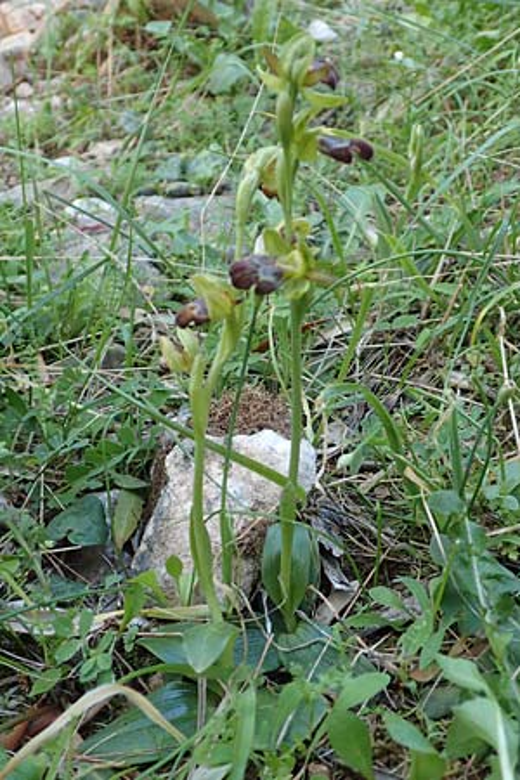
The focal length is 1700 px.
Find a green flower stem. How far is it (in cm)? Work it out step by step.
Pixel: (299, 387)
Edge pixels: (288, 91), (293, 626)
Size in the image = sqrt((293 - 288)^2 + (626 - 91)^2) = 535 px
Physical size ≈ 18.6 cm
Distance from the camera = focal length * physical size / size in the image = 1700 * 18.6 / 535 = 59.1 cm
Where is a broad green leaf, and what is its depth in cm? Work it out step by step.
Pixel: (240, 650)
Edge pixels: (139, 643), (278, 656)
Size in the image = sqrt((278 - 139)^2 + (656 - 643)^2) = 140 px
Physical size ≈ 5.1 cm
Distance from the camera = focal length * physical size / size in the image = 1700 * 5.1 / 140 = 61.9 cm
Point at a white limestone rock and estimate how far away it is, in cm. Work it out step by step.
Pixel: (240, 507)
Edge pixels: (136, 571), (305, 441)
Size in the image = sqrt((305 - 136)^2 + (571 - 441)^2) = 213 px
Physical size ≈ 8.6 cm
Distance from the camera = focal length * physical size / size in the image = 1700 * 8.6 / 213 = 68.6 cm
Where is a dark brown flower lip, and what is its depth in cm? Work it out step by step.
Pixel: (345, 148)
Edge pixels: (318, 144), (373, 153)
Size in the image = sqrt((373 - 318)^2 + (153 - 144)^2) = 56 px
Physical size ≈ 1.9 cm
Distance from the camera = focal length * physical size / size in the image = 1700 * 1.9 / 56 = 57.7 cm
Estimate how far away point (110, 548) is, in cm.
71.7
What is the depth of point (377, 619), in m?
0.629
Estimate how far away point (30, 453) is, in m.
0.755
